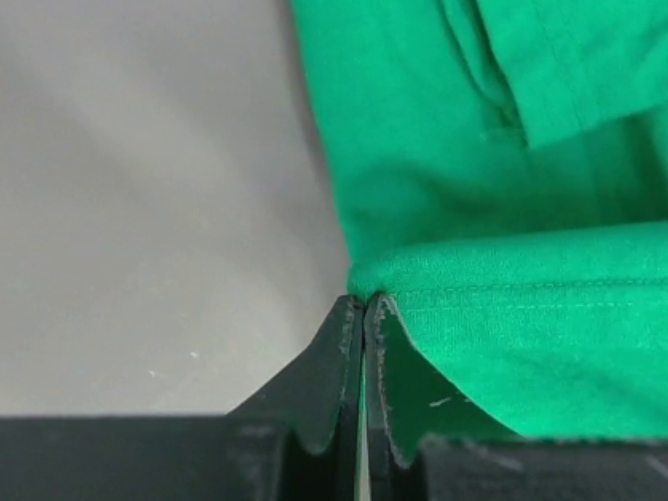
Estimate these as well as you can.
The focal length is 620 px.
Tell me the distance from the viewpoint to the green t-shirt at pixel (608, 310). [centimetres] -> Approximately 15.6 centimetres.
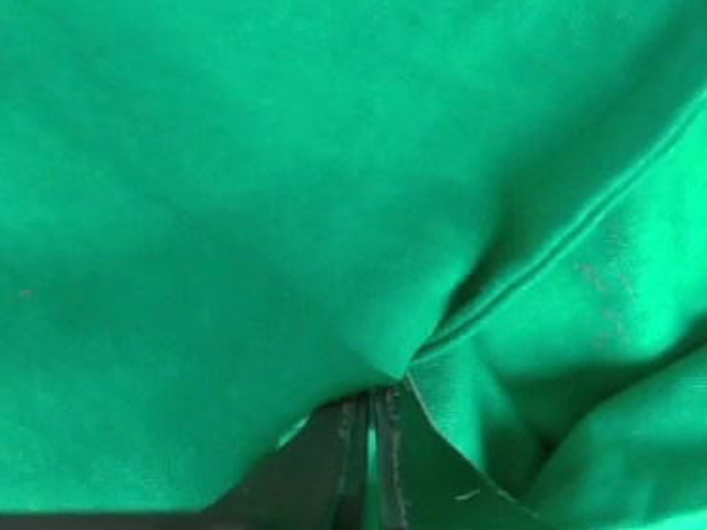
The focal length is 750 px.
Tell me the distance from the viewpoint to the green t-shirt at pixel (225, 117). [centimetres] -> Approximately 12.5 centimetres.
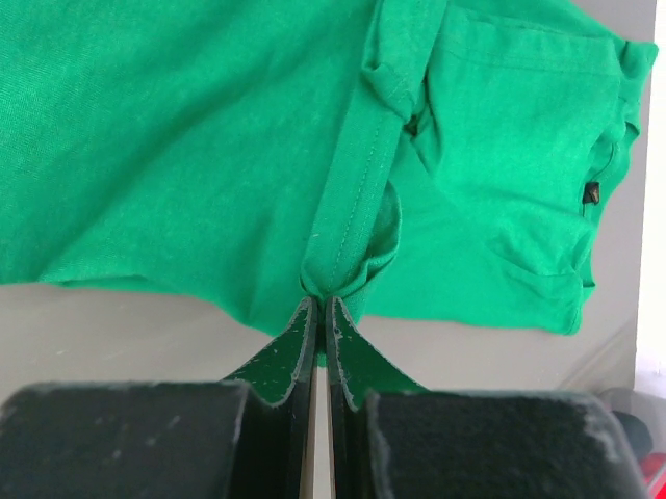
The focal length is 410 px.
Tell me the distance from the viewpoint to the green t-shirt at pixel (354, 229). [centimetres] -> Approximately 17.1 centimetres.
